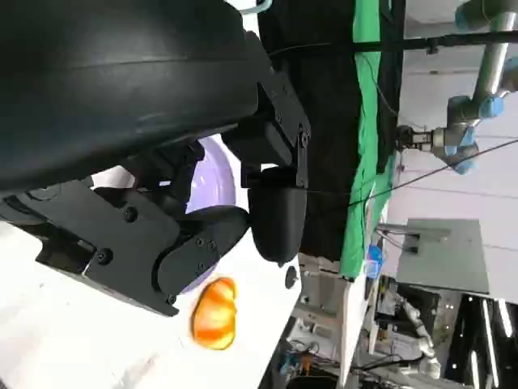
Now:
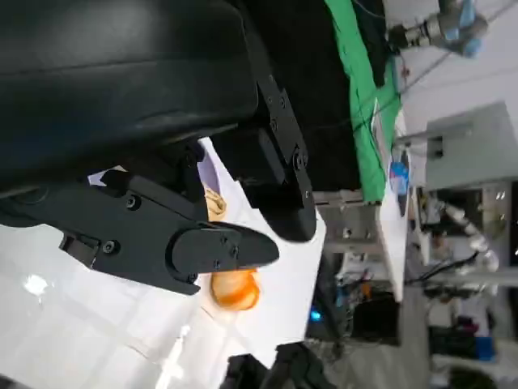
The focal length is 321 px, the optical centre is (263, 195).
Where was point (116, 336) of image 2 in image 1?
[92, 341]
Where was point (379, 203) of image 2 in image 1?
[352, 279]
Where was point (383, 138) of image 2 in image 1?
[370, 220]
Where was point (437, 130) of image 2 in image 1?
[416, 228]
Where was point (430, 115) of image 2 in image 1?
[412, 213]
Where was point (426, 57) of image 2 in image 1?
[422, 161]
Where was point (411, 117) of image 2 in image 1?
[395, 208]
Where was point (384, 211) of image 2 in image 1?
[353, 288]
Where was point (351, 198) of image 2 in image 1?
[328, 267]
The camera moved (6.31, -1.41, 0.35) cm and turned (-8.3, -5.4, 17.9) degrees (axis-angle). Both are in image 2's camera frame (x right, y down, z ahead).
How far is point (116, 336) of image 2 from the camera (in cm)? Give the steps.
Same point in image 1: (92, 341)
Lens distortion: small
Corrected for the turn = (92, 341) rotated by (8.3, 5.4, -17.9) degrees = (178, 320)
Disparity in x = 178 - 116 = 62 px
Pixels from centre = 178 - 263 = -85 px
Depth = (focal length * move right - pixels from centre * move ahead) / disparity = (321 * 6.31 - (-85) * 0.35) / 62 = (2025.51 - (-29.75)) / 62 = 2055.26 / 62 = 33.1 cm
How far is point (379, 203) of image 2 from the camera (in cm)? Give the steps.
Same point in image 1: (352, 279)
Lens distortion: small
Corrected for the turn = (352, 279) rotated by (8.3, 5.4, -17.9) degrees = (398, 197)
Disparity in x = 398 - 379 = 19 px
Pixels from centre = 398 - 263 = 135 px
Depth = (focal length * move right - pixels from centre * move ahead) / disparity = (321 * 6.31 - 135 * 0.35) / 19 = (2025.51 - 47.25) / 19 = 1978.26 / 19 = 104.1 cm
